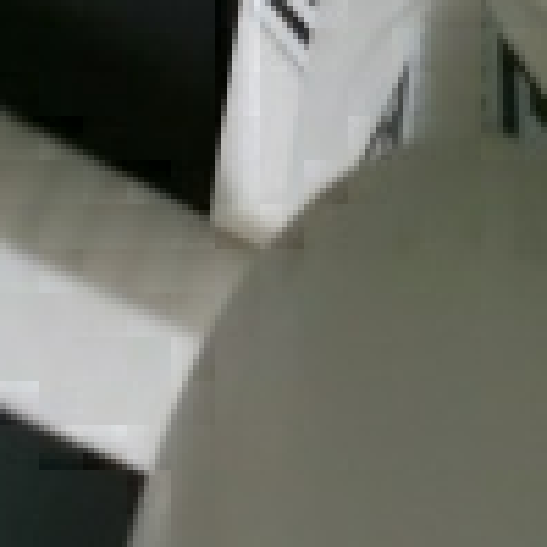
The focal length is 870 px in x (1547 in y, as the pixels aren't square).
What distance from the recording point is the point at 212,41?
0.19m

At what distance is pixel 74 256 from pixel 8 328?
16mm

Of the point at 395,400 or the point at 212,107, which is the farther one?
the point at 212,107

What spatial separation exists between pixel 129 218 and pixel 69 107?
0.082ft

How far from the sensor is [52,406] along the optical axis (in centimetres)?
18.4

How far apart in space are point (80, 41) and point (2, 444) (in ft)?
0.21

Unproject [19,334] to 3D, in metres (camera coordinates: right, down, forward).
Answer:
(-0.049, 0.006, 0.182)

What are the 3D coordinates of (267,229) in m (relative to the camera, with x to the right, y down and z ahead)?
(-0.001, -0.005, 0.189)

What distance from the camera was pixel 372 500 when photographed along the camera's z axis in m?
0.06

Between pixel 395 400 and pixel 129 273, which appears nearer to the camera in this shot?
pixel 395 400

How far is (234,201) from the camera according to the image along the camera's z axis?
19.1cm

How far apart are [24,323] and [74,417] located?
0.01 m

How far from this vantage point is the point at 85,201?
0.619 ft

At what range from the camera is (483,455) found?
6.1 cm

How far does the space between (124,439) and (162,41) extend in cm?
4.9

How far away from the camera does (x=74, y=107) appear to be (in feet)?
0.66

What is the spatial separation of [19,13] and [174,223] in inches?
1.68

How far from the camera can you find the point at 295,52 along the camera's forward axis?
174 millimetres

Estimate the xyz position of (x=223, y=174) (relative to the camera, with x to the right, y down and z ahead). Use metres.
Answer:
(-0.011, -0.012, 0.191)

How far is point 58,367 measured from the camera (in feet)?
0.60
